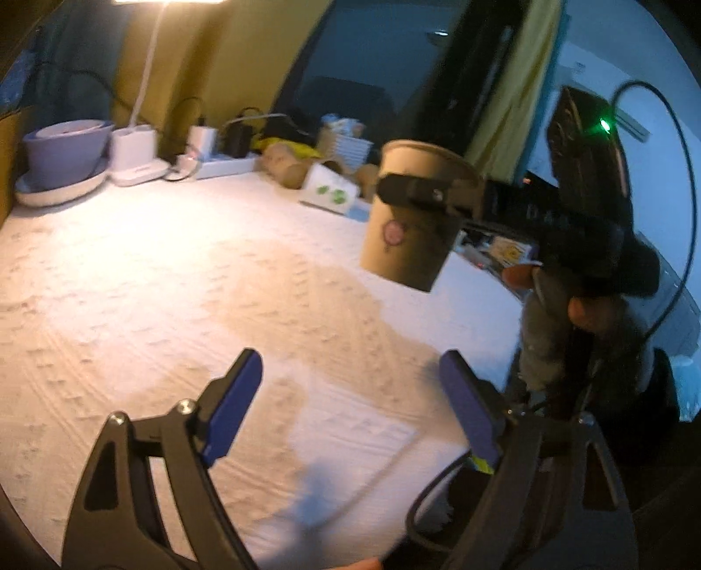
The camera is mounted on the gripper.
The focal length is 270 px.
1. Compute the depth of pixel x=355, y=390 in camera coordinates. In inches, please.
7.0 inches
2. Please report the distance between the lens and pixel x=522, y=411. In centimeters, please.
6.8 centimeters
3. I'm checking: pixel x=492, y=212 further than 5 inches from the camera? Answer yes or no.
No
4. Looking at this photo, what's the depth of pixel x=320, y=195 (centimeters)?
40.0 centimeters
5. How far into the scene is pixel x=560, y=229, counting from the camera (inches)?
3.3 inches
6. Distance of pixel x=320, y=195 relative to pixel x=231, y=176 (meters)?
0.179 meters
